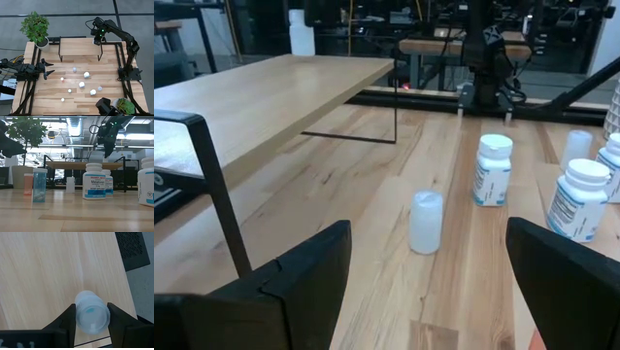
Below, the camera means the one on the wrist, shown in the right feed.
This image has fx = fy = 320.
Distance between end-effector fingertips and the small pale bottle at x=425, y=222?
20.4 cm

